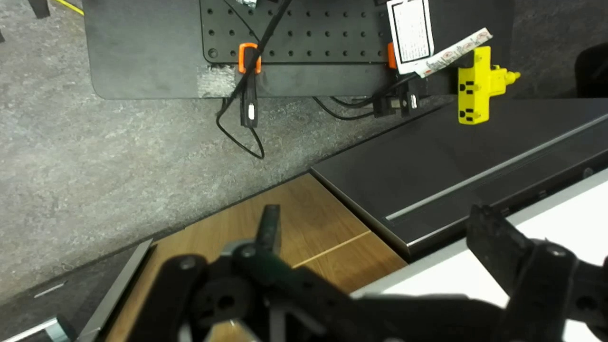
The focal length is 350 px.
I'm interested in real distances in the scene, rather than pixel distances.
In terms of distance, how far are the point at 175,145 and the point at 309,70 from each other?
2.815 feet

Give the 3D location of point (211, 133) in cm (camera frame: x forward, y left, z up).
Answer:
(122.6, 33.0, 13.5)

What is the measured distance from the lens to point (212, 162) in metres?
1.25

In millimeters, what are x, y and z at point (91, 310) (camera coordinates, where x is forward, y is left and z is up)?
(768, 470, -306)

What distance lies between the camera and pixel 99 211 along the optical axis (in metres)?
1.21

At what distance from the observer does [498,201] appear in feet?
1.73

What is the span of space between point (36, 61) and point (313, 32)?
107.3cm

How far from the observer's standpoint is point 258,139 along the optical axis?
116.9 cm

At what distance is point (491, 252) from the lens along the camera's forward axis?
0.14 meters

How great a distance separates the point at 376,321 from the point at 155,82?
0.46 metres

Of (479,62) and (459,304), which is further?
(479,62)

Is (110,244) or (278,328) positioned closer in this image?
(278,328)

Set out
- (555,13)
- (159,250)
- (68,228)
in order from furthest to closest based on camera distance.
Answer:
(555,13) > (68,228) > (159,250)

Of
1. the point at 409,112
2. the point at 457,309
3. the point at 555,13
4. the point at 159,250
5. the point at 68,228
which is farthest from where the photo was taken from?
the point at 555,13

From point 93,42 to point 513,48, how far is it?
150.2cm

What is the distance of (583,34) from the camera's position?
1.44 metres

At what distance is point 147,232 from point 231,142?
441mm

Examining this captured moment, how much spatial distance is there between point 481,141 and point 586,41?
1.12 m

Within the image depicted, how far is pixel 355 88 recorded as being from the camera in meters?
0.51

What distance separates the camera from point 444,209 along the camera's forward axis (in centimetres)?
57.3

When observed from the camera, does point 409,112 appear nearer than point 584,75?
Yes

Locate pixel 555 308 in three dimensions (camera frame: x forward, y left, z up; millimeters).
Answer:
(83, -60, -33)

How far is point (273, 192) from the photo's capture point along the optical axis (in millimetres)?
1136
